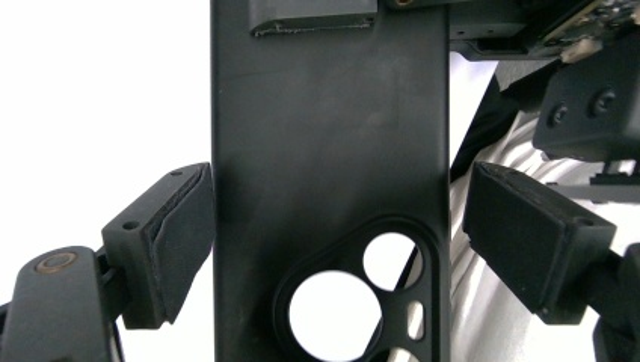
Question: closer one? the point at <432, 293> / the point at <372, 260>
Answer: The point at <432, 293>.

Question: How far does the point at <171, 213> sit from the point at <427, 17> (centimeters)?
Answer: 9.2 centimetres.

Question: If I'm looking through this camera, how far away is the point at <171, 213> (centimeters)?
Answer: 7.4 centimetres.

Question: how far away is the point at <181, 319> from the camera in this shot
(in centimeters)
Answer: 17.3 centimetres.

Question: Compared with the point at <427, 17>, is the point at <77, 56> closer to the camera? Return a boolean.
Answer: False

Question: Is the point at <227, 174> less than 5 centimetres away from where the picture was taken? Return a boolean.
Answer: False

